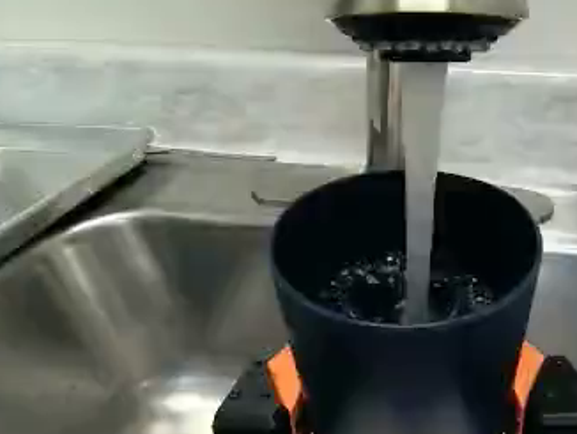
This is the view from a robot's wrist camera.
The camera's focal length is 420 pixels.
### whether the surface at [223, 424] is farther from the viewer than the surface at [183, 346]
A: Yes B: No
B

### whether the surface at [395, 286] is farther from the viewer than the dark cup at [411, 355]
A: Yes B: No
A

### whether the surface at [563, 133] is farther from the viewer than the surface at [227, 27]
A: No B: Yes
A

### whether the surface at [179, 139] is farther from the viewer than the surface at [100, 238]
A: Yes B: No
A

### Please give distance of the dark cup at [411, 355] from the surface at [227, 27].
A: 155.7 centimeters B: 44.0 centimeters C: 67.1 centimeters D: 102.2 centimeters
B

